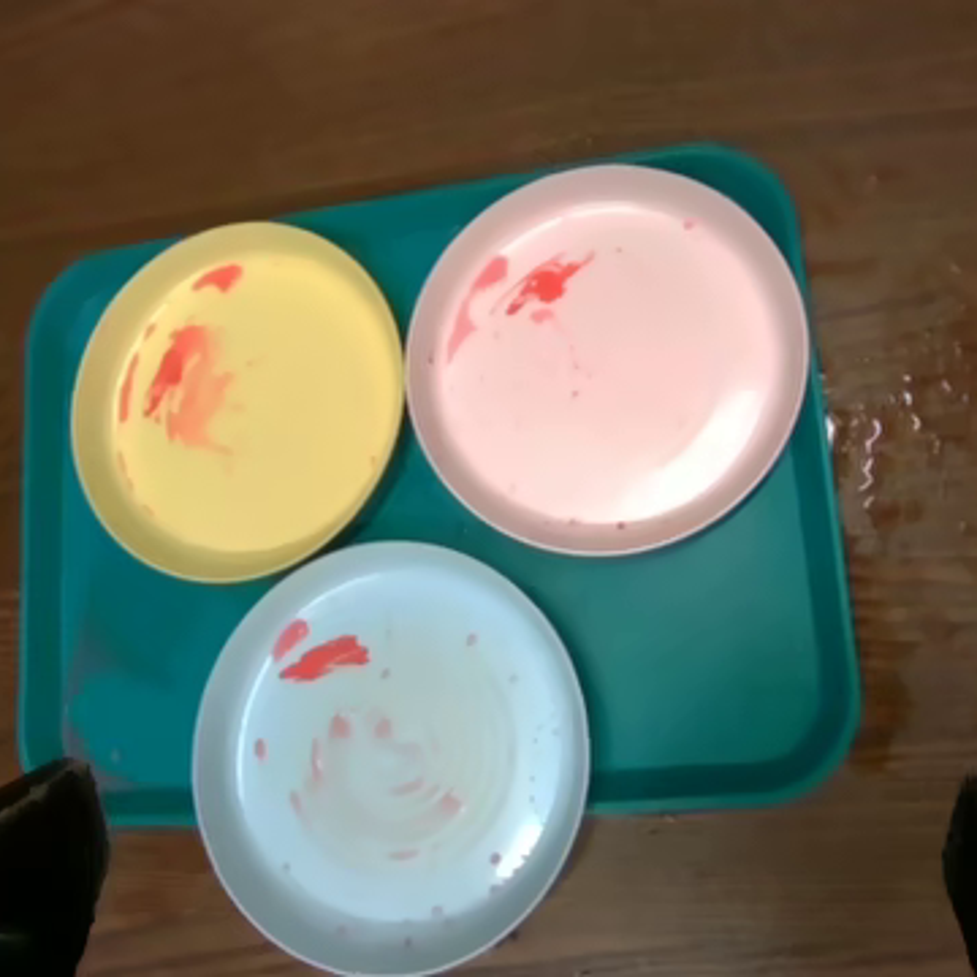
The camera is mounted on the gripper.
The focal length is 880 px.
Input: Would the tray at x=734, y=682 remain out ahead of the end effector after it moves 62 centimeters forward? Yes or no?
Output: No.
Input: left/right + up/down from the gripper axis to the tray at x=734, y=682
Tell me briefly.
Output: Shift 9.3 centimeters to the right and 17.1 centimeters down.
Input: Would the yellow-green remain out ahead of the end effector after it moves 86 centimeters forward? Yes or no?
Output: No.
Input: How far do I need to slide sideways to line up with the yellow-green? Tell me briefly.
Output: 15.1 centimeters to the left, more or less.
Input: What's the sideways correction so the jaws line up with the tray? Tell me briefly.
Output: Estimate: 9.3 centimeters to the right.
